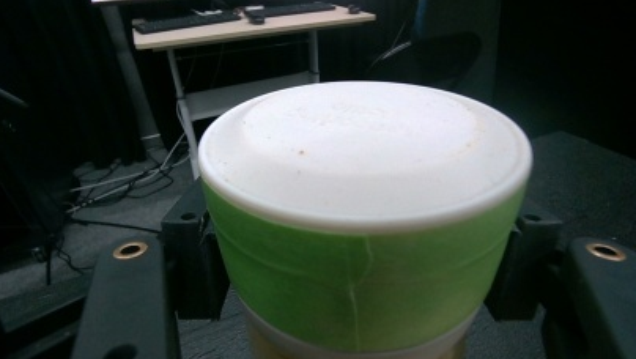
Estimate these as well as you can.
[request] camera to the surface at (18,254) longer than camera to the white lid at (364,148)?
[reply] Yes.
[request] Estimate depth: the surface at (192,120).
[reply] 1.54 meters.
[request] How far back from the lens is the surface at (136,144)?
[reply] 1.65 meters.
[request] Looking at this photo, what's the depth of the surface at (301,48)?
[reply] 1.70 meters.
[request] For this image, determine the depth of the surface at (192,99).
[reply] 1.51 meters.
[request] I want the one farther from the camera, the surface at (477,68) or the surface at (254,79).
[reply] The surface at (254,79).
